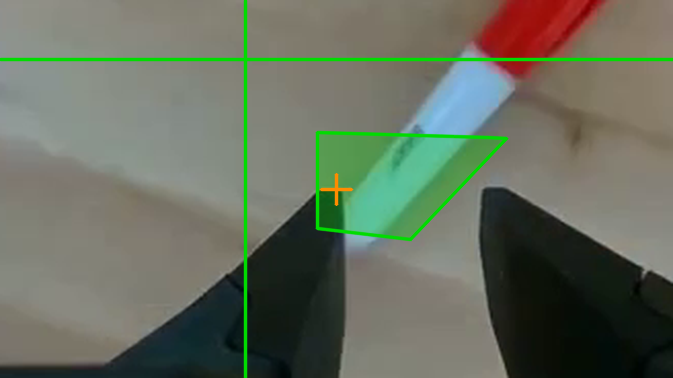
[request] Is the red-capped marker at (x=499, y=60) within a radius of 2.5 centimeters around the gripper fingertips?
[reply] No.
